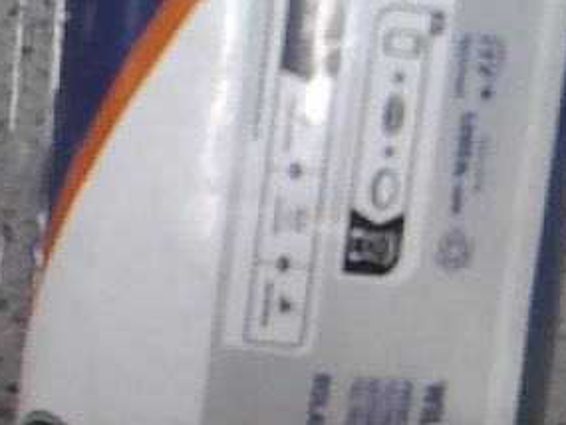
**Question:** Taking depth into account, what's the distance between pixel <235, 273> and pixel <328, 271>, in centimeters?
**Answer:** About 0.8cm

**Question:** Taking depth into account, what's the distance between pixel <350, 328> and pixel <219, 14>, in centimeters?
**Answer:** About 3.0cm

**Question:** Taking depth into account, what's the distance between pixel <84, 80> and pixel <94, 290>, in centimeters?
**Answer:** About 2.0cm

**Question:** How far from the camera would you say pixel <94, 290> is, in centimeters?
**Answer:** About 9.2cm

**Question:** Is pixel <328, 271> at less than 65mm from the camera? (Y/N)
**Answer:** N

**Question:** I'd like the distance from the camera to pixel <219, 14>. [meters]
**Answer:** About 0.087m

